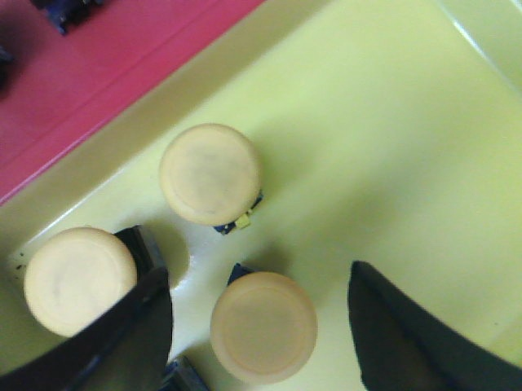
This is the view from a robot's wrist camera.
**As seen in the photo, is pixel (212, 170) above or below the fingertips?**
Above.

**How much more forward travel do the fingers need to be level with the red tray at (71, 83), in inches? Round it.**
Around 5 in.

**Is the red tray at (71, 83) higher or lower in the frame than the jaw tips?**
Higher.

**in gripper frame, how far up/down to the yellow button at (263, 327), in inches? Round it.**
1 in down.

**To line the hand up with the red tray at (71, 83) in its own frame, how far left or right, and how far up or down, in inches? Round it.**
4 in left, then 2 in up.

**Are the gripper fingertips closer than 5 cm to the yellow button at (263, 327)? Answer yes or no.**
Yes.

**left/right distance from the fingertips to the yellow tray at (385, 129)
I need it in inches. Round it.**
3 in right.

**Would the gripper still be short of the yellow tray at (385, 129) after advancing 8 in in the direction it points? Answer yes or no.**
No.

